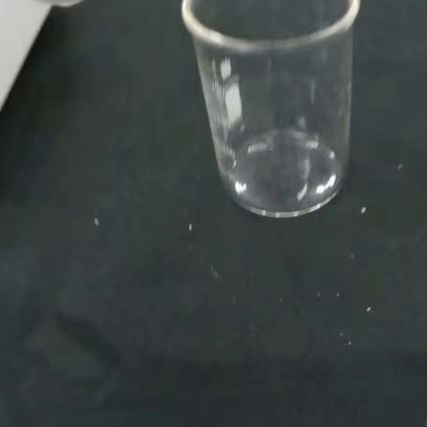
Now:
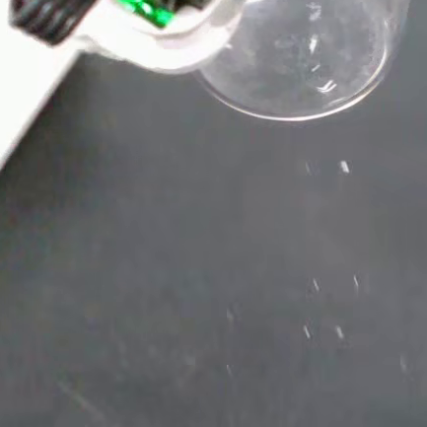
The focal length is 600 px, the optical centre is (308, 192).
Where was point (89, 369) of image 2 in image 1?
[105, 187]
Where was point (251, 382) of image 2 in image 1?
[216, 180]
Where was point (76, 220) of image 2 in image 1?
[73, 104]
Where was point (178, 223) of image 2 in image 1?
[149, 96]
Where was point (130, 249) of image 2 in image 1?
[117, 116]
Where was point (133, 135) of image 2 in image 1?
[103, 44]
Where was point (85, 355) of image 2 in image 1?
[100, 181]
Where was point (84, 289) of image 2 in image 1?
[90, 144]
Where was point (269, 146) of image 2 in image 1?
hidden
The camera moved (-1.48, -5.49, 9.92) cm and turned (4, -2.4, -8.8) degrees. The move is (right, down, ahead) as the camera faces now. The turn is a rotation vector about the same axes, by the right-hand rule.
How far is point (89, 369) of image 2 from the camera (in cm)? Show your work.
Same point in image 1: (105, 187)
Lens distortion: small
Corrected for the turn = (105, 187) rotated by (-4, 2.4, 8.8) degrees = (132, 200)
Parallax in y = 200 − 369 = -169 px
Pixels from centre = 200 − 192 = 8 px
Depth = (focal length × move down − pixels from centre × move ahead) / parallax = (600 × (-5.49) − 8 × 9.92) / (-169) = (-3294 − 79.36) / (-169) = -3373.36 / (-169) = 20.0 cm
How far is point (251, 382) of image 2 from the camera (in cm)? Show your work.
Same point in image 1: (216, 180)
Lens distortion: small
Corrected for the turn = (216, 180) rotated by (-4, 2.4, 8.8) degrees = (241, 210)
Parallax in y = 210 − 382 = -172 px
Pixels from centre = 210 − 192 = 18 px
Depth = (focal length × move down − pixels from centre × move ahead) / parallax = (600 × (-5.49) − 18 × 9.92) / (-172) = (-3294 − 178.56) / (-172) = -3472.56 / (-172) = 20.2 cm
